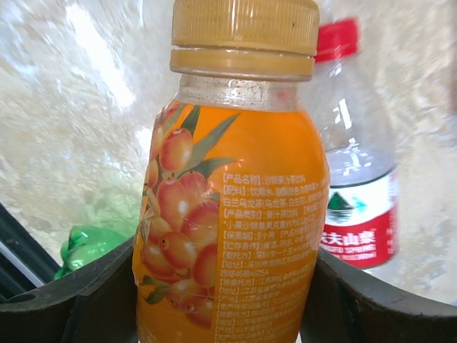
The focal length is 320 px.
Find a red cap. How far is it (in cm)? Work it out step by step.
Position in the image: (338, 38)
Opposite edges: (333, 22), (339, 59)
Apparent size = sqrt((339 - 333)**2 + (59 - 22)**2) = 37 px
Real size ~ 2.0 cm
Distance = focal length * real size / apparent size = 320 * 2.0 / 37 = 17.3 cm
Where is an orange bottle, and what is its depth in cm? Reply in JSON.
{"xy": [235, 191], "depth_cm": 7.7}
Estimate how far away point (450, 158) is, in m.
0.258
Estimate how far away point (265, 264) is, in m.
0.084
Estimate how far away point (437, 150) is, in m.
0.254
